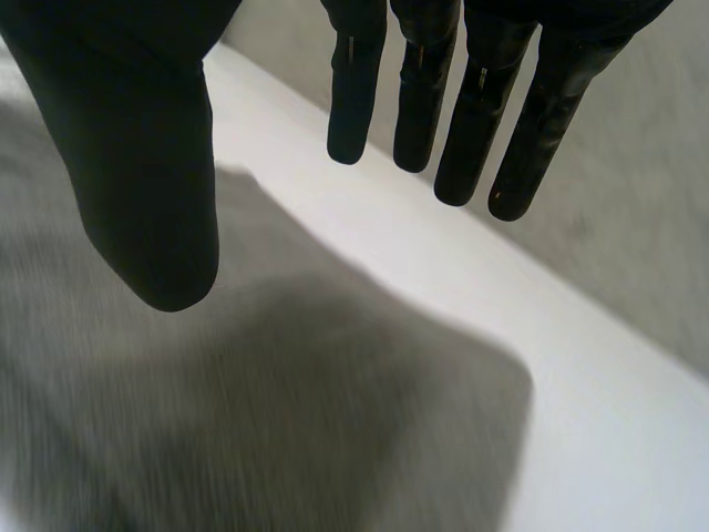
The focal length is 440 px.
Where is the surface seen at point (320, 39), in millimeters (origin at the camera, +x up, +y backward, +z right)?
(400, -780, -54)

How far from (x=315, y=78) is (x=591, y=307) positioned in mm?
596

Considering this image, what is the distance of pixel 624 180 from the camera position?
0.564m

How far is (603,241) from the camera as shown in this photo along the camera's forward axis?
58.9 centimetres

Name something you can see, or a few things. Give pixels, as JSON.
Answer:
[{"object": "towel", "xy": [278, 388]}]

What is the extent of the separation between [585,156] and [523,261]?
0.161 metres

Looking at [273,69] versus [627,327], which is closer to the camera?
[627,327]

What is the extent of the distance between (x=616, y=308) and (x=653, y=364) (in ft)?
0.305

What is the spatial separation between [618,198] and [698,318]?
179 millimetres

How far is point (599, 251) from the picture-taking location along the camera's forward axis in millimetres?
593

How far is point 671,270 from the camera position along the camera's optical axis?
55.2cm

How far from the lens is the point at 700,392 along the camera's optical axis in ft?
1.681

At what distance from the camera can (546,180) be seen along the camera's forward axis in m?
0.615

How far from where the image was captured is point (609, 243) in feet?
1.919

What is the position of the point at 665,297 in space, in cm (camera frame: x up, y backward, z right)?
(-4.6, -56.1, 40.8)

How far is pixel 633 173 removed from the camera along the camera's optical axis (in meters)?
0.558

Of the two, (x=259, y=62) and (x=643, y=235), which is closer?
(x=643, y=235)
